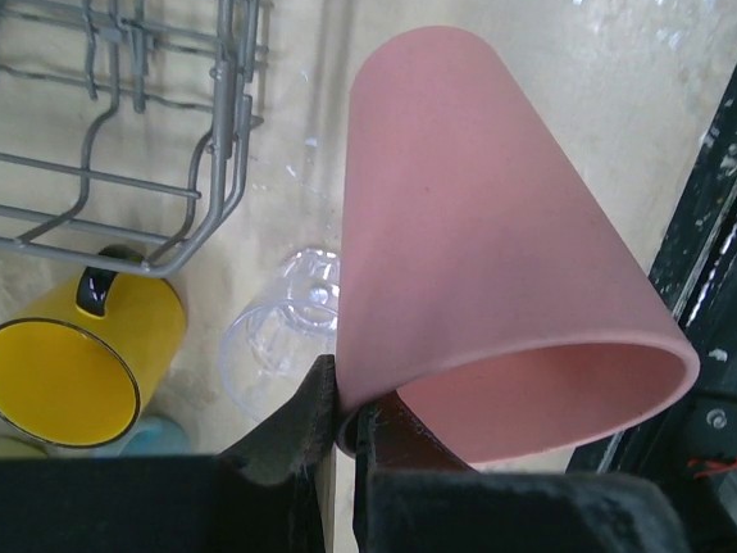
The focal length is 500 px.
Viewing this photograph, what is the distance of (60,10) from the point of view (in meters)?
0.27

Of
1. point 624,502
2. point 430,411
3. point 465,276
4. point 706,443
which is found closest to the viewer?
point 624,502

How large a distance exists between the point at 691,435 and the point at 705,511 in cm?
5.3

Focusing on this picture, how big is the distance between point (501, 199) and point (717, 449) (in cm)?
38.9

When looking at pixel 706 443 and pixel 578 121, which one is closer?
pixel 578 121

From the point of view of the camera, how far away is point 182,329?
13.66 inches

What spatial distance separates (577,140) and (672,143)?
0.187 ft

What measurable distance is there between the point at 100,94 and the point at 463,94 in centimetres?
24.1

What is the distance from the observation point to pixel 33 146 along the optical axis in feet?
1.00

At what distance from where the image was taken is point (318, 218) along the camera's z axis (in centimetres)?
31.9

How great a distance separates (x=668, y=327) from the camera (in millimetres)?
95

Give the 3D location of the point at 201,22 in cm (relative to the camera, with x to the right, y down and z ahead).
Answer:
(-9.0, -13.7, 27.1)

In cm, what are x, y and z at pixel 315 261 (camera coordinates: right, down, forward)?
(-3.4, -1.0, 33.1)

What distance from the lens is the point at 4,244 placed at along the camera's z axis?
0.739 feet

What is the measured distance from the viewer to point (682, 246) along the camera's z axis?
31.8 cm

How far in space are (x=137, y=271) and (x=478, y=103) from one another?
6.57 inches

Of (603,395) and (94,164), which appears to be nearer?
(603,395)

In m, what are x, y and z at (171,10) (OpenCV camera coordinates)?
(-0.106, -0.142, 0.269)

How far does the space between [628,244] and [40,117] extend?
37.0 cm

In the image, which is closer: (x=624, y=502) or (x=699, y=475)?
(x=624, y=502)

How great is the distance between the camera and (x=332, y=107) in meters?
0.29

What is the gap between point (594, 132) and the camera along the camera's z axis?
0.950 ft

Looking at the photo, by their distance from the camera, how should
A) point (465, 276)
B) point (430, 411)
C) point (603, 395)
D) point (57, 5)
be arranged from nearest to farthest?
point (465, 276)
point (603, 395)
point (430, 411)
point (57, 5)
